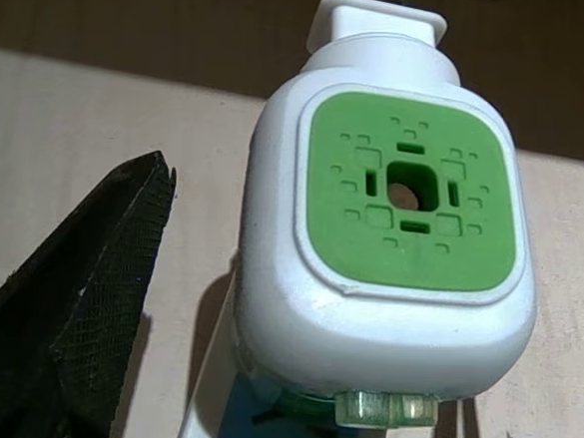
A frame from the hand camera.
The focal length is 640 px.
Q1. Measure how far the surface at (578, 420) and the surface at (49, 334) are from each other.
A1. 0.191 m

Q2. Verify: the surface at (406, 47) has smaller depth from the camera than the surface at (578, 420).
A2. yes

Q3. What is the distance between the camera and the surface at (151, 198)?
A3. 0.112 m

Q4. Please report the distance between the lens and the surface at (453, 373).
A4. 0.102 m

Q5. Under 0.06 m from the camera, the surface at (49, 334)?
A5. no

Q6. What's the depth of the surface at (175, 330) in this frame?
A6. 0.209 m

